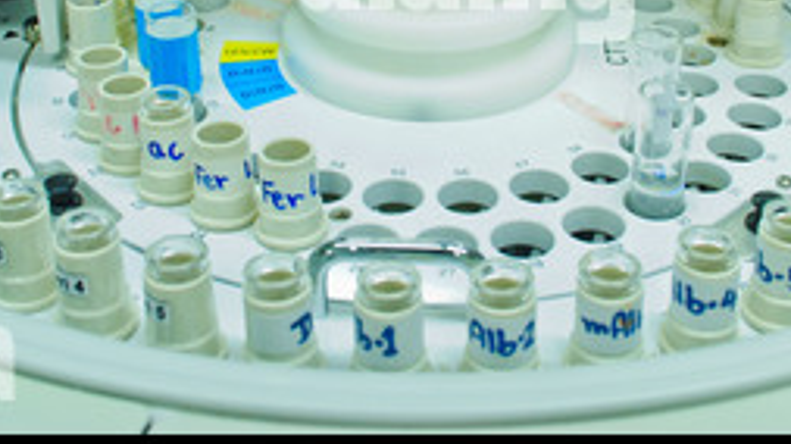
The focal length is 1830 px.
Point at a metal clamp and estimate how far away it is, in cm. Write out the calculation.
Position in the image: (382, 251)
Endpoints: (307, 270), (473, 248)
Apparent span = sqrt((473 - 307)**2 + (270 - 248)**2) = 167 px
Physical span ~ 5.3 cm
Distance from the camera = focal length * physical span / apparent span = 1830 * 5.3 / 167 = 58.1 cm
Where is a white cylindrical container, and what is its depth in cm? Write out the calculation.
Position in the image: (20, 245)
Endpoints: (14, 179), (26, 311)
Apparent span = sqrt((26 - 14)**2 + (311 - 179)**2) = 133 px
Physical span ~ 3.9 cm
Distance from the camera = focal length * physical span / apparent span = 1830 * 3.9 / 133 = 53.7 cm
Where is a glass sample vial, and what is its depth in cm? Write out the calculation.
Position in the image: (661, 151)
Endpoints: (654, 217), (667, 82)
Apparent span = sqrt((667 - 654)**2 + (217 - 82)**2) = 136 px
Physical span ~ 4.6 cm
Distance from the camera = focal length * physical span / apparent span = 1830 * 4.6 / 136 = 61.9 cm
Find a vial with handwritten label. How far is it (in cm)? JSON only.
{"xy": [786, 267], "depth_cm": 54.1}
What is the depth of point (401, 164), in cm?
64.2
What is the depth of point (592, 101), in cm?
68.5
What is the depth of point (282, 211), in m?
0.593
